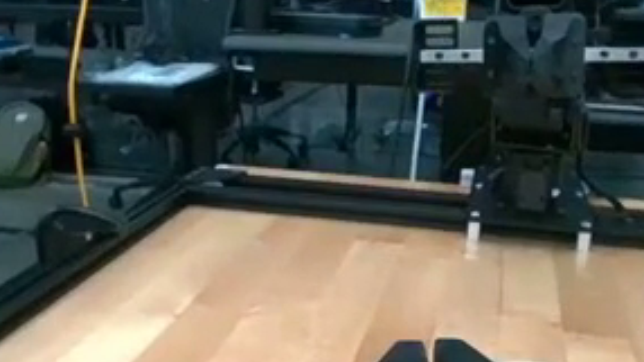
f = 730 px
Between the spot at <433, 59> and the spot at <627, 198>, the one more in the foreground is the spot at <433, 59>.
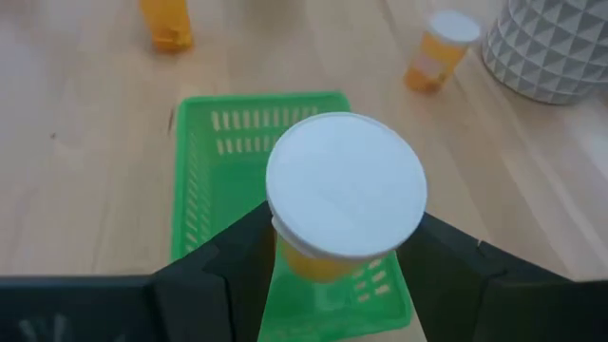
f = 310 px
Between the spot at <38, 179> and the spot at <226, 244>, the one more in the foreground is the spot at <226, 244>.
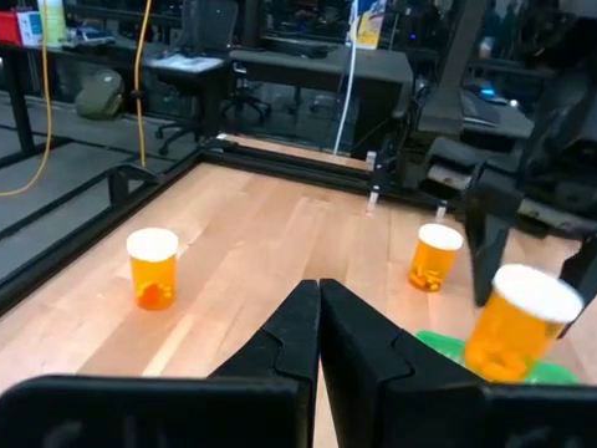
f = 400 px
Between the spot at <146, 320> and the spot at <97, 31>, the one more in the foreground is the spot at <146, 320>.
